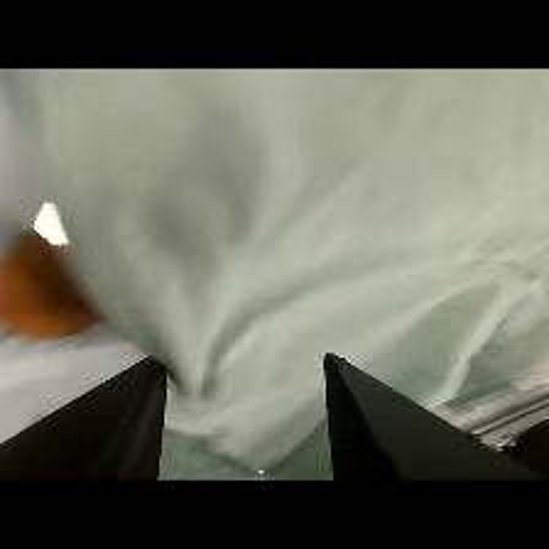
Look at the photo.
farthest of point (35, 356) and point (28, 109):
Point (35, 356)
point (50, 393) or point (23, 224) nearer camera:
Point (23, 224)
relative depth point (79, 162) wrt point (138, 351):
-5.5 cm
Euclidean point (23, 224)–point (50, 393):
6.2 cm
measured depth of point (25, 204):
12.6 cm
